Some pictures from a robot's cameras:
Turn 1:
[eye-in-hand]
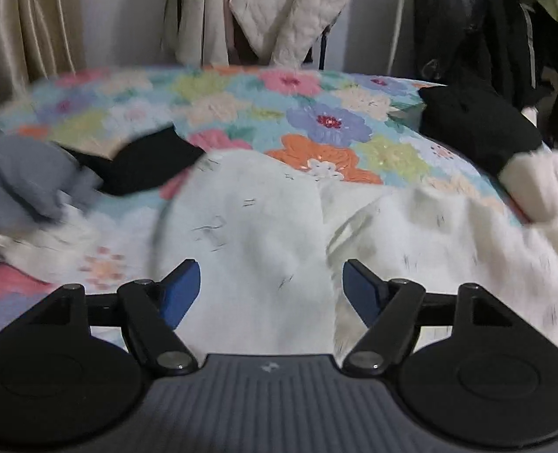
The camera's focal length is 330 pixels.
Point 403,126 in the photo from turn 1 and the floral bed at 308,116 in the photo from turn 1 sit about 188 millimetres from each other.
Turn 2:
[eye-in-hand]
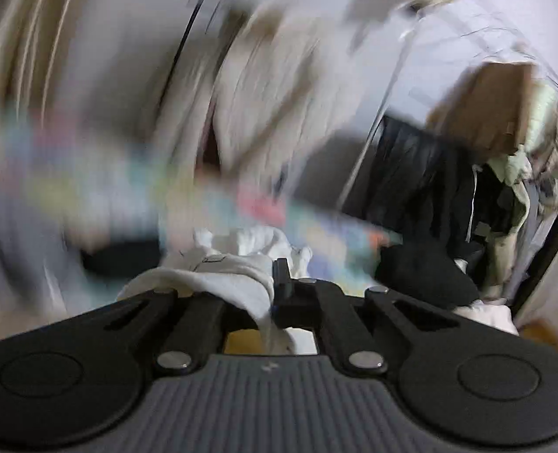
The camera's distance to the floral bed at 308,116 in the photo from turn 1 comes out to 583 millimetres.
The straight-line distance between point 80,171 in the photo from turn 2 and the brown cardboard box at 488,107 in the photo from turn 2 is 1525 millimetres.
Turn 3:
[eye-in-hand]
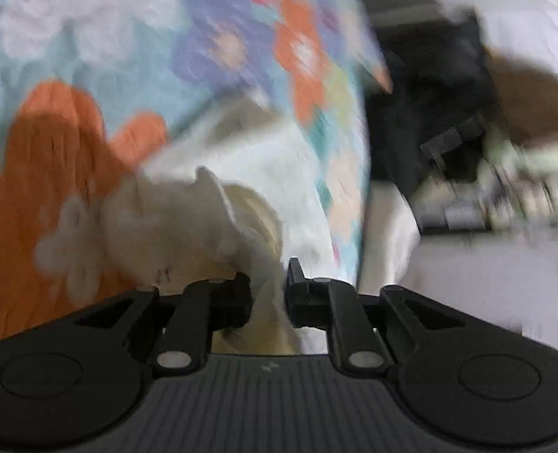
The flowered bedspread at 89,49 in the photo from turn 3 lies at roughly 144 millimetres from the camera.
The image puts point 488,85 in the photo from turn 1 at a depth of 568 millimetres.
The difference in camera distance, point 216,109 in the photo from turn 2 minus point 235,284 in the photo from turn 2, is 876 millimetres.
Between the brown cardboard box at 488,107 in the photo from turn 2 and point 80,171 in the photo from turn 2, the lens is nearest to point 80,171 in the photo from turn 2.
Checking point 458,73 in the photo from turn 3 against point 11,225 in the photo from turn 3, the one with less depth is point 11,225 in the photo from turn 3.
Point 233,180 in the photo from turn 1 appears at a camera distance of 391 millimetres.
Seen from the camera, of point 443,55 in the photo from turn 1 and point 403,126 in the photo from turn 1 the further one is point 443,55 in the photo from turn 1.
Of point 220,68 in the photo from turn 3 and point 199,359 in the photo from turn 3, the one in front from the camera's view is point 199,359 in the photo from turn 3.
